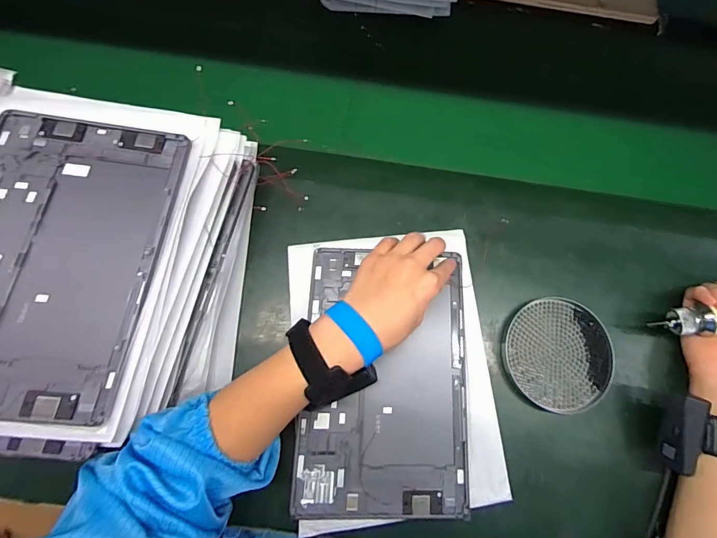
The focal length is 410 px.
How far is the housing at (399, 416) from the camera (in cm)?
41.8
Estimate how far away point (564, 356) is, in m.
0.427
